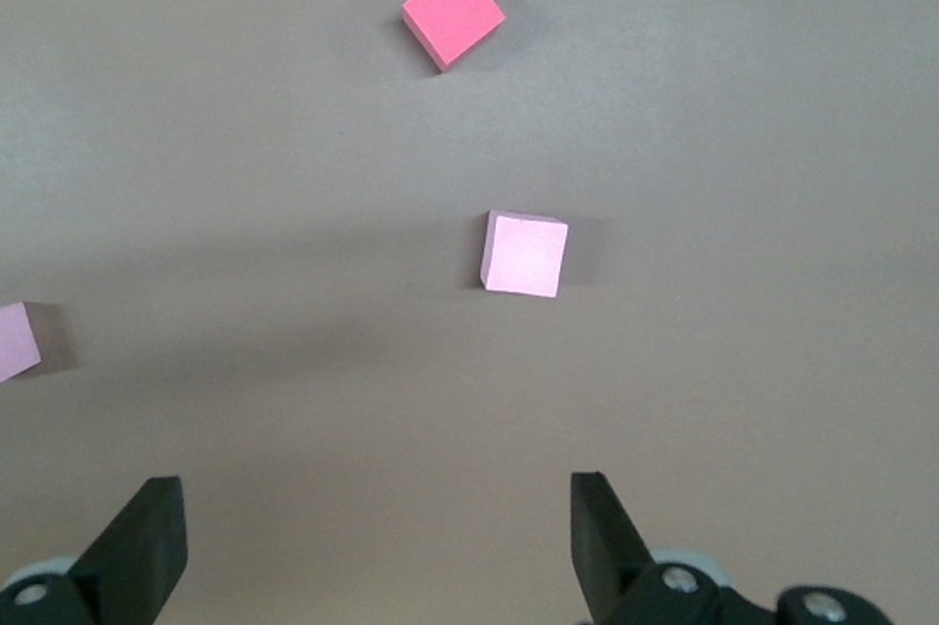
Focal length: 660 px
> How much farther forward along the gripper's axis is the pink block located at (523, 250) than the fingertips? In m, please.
0.389
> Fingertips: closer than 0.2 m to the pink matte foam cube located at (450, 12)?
nope
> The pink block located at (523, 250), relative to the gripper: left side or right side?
right
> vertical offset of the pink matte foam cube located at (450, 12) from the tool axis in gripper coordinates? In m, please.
0.197 up
